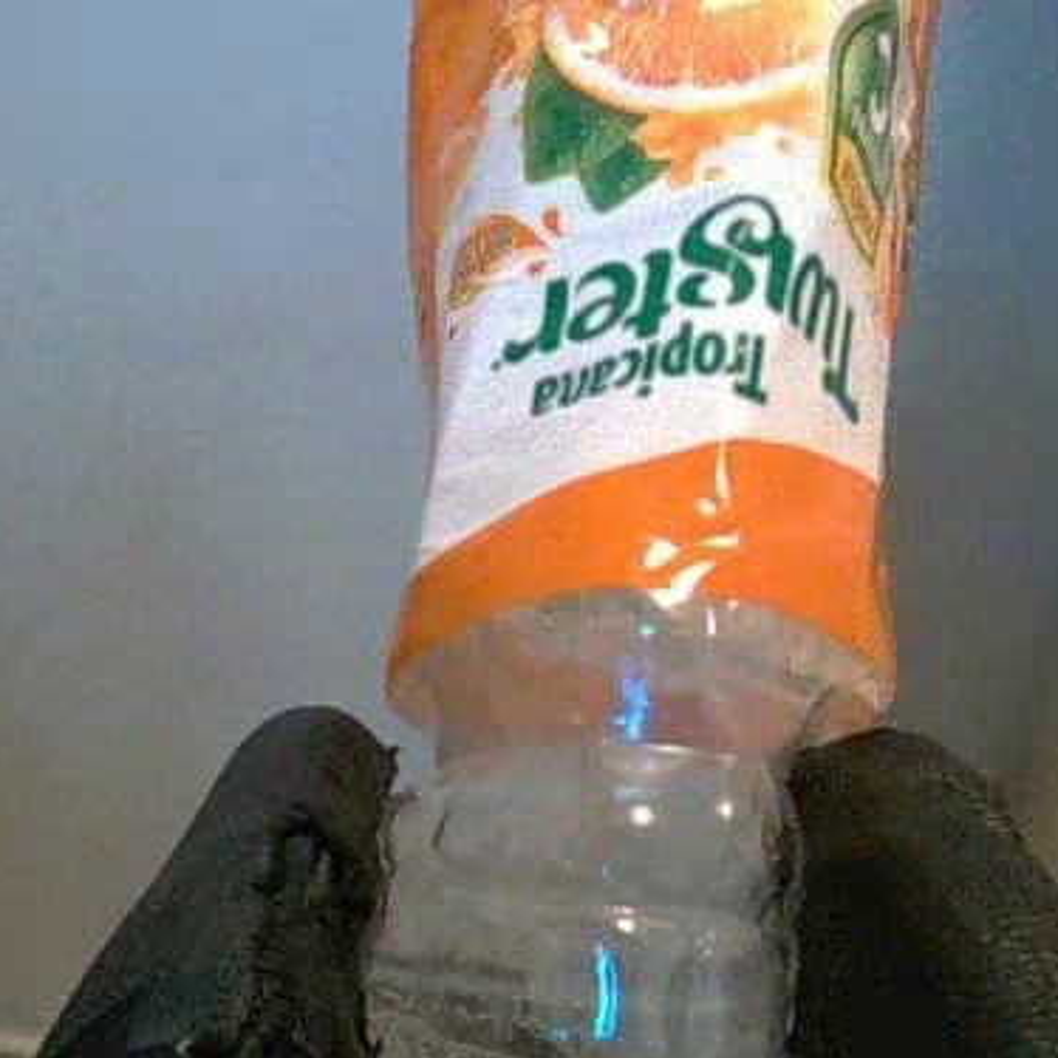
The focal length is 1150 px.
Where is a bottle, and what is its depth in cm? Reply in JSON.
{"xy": [663, 185], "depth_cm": 8.4}
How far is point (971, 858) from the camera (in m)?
0.069
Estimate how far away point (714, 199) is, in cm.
8.3
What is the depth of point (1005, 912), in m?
0.066
